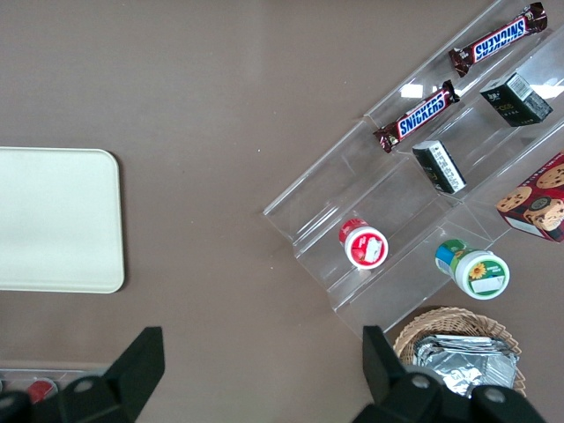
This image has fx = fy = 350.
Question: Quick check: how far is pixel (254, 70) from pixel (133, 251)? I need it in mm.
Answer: 372mm

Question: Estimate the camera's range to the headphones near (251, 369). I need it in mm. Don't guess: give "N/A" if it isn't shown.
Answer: N/A

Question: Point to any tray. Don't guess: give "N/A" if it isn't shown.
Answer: (57, 220)

